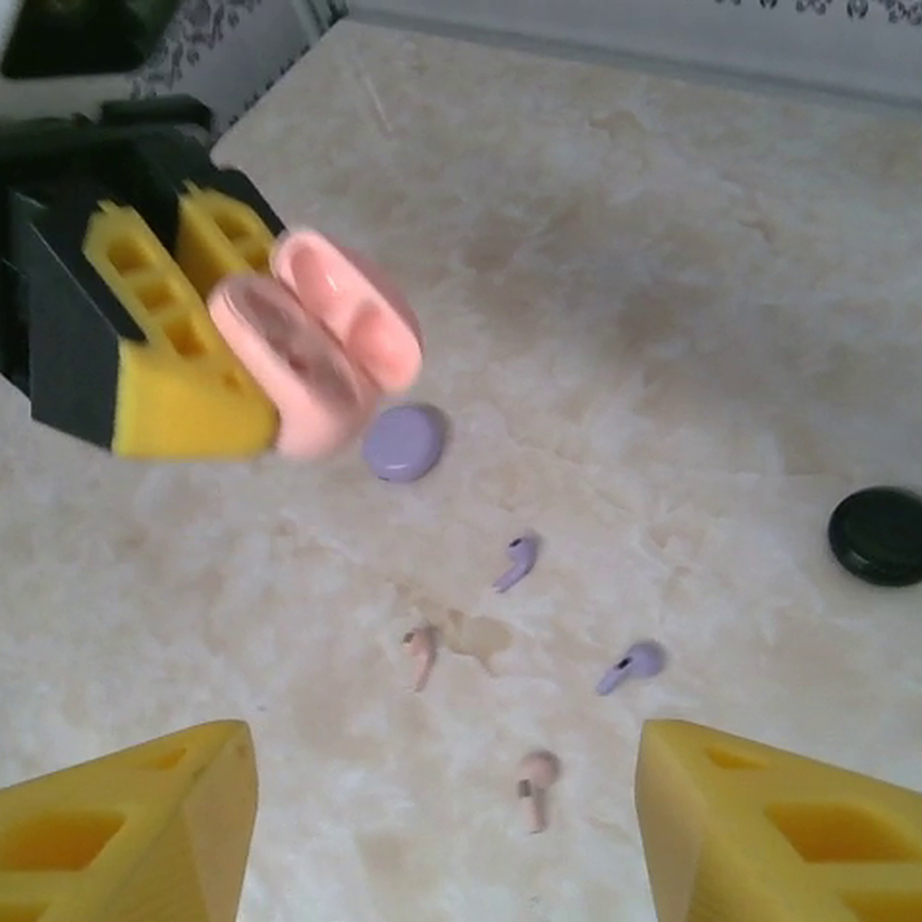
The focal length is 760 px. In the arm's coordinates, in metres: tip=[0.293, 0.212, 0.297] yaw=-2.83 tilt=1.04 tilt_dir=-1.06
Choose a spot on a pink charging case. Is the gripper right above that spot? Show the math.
Pink charging case: pixel (323, 336)
Spot straight below the gripper: (654, 886)
Gap right in the image ≈ -0.043 m
Gap up in the image ≈ 0.109 m
Image right, in the arm's axes = (cos(yaw), sin(yaw)) = (cos(-2.83), sin(-2.83)) = (-0.952, -0.307)
Image up, in the arm's axes = (-sin(yaw), cos(yaw)) = (0.307, -0.952)
Move = gap right · image right + gap up · image up = -0.043 · (-0.952, -0.307) + 0.109 · (0.307, -0.952) = (0.074, -0.091) m
Goal = tip + move = (0.293, 0.212) + (0.074, -0.091) = (0.367, 0.121) m
Distance to move = √(0.074² + (-0.091)²) = 0.117 m
Lined up (within 0.02 m)? 0.117 ≥ 0.02, so no
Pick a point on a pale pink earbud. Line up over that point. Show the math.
Pale pink earbud: pixel (539, 770)
Spot straight below the gripper: (654, 886)
Gap right in the image ≈ -0.046 m
Gap up in the image ≈ 0.049 m
Image right, in the arm's axes = (cos(yaw), sin(yaw)) = (cos(-2.83), sin(-2.83)) = (-0.952, -0.307)
Image up, in the arm's axes = (-sin(yaw), cos(yaw)) = (0.307, -0.952)
Move = gap right · image right + gap up · image up = -0.046 · (-0.952, -0.307) + 0.049 · (0.307, -0.952) = (0.059, -0.033) m
Goal = tip + move = (0.293, 0.212) + (0.059, -0.033) = (0.352, 0.179) m
Distance to move = √(0.059² + (-0.033)²) = 0.068 m
Lined up already (within 0.02 m)? 0.068 ≥ 0.02, so no
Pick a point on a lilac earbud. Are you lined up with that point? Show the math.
Lilac earbud: pixel (645, 656)
Spot straight below the gripper: (654, 886)
Gap right in the image ≈ 0.010 m
Gap up in the image ≈ 0.098 m
Image right, in the arm's axes = (cos(yaw), sin(yaw)) = (cos(-2.83), sin(-2.83)) = (-0.952, -0.307)
Image up, in the arm's axes = (-sin(yaw), cos(yaw)) = (0.307, -0.952)
Move = gap right · image right + gap up · image up = 0.010 · (-0.952, -0.307) + 0.098 · (0.307, -0.952) = (0.021, -0.096) m
Goal = tip + move = (0.293, 0.212) + (0.021, -0.096) = (0.314, 0.116) m
Distance to move = √(0.021² + (-0.096)²) = 0.098 m
Lined up (within 0.02 m)? 0.098 ≥ 0.02, so no
